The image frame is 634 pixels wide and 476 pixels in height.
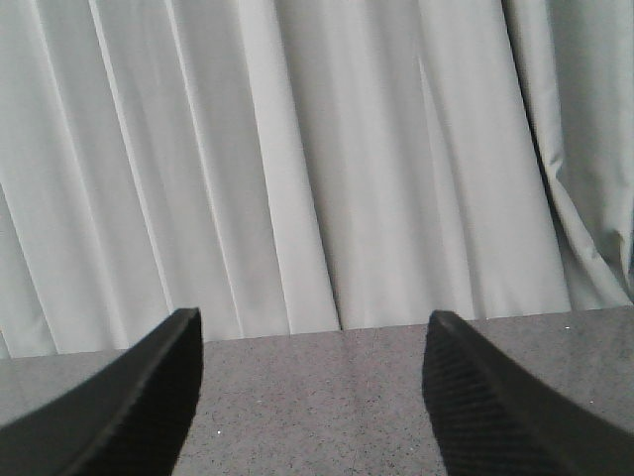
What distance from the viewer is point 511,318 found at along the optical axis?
2.607ft

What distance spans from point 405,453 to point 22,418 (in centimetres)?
55.2

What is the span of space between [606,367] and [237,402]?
1.642 feet

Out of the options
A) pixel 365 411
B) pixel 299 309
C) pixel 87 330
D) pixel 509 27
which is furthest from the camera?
pixel 87 330

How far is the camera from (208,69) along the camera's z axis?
0.785 metres

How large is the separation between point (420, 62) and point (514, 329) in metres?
0.438

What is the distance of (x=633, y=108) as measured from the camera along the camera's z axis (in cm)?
70.7

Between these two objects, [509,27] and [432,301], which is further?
[432,301]

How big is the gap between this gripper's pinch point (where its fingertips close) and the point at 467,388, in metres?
0.039

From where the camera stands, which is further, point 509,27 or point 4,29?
point 4,29

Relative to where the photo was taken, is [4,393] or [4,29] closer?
[4,29]

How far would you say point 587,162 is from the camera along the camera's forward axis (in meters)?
0.771

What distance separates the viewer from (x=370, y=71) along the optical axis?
0.755 m

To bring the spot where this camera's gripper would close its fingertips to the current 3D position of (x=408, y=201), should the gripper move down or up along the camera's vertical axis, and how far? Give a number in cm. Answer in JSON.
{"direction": "up", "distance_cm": 6.3}

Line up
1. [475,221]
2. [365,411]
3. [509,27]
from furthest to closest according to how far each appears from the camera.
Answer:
[475,221] > [509,27] > [365,411]

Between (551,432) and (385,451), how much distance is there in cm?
54.4

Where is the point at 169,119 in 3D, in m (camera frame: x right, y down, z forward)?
(-0.251, -0.174, 0.833)

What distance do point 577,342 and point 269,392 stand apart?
445 mm

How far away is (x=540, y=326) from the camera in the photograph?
2.486 feet

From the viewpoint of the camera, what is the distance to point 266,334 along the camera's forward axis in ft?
2.988

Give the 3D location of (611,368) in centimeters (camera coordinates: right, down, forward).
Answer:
(37.2, 18.6, 62.5)

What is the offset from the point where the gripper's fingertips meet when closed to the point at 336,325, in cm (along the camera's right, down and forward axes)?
(3.3, 15.6, 75.4)

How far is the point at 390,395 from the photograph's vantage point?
660 mm

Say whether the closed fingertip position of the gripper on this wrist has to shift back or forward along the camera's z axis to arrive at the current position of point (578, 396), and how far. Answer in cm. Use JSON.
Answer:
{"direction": "forward", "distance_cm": 46.6}

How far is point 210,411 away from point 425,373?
0.661m

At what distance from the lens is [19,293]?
98.9 centimetres

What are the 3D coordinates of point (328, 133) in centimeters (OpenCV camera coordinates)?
(1.8, -14.7, 81.1)
